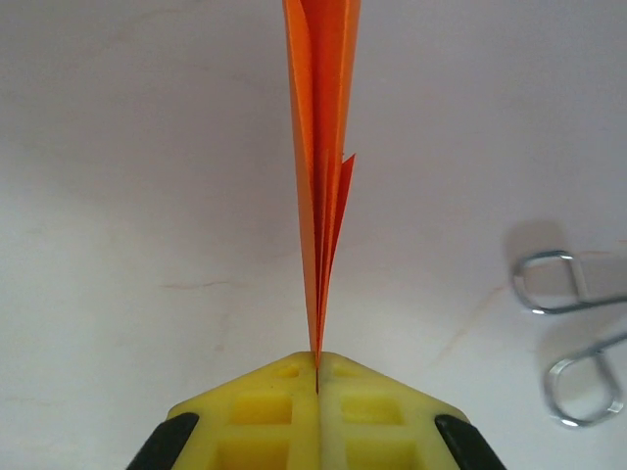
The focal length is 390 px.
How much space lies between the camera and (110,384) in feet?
0.648

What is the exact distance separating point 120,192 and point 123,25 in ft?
0.337

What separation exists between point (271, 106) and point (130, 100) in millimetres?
82

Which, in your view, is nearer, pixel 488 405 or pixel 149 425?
pixel 149 425

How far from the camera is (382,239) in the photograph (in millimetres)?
231

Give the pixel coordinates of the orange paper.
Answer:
[321, 148]

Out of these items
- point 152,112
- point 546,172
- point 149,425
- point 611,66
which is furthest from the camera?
point 611,66

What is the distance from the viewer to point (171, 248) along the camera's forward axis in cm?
21.2

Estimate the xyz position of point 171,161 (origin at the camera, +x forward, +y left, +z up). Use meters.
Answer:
(0.220, 0.080, 0.042)

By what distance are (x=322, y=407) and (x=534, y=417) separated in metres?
0.224

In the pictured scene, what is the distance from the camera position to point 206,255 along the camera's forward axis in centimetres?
21.5

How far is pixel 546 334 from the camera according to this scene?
237mm

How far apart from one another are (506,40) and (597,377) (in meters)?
0.230

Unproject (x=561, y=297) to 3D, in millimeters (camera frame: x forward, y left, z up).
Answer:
(240, -158, -39)

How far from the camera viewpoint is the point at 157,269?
210 mm

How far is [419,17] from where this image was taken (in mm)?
259

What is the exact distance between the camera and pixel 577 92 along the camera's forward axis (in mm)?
269

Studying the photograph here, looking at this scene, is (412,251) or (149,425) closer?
(149,425)
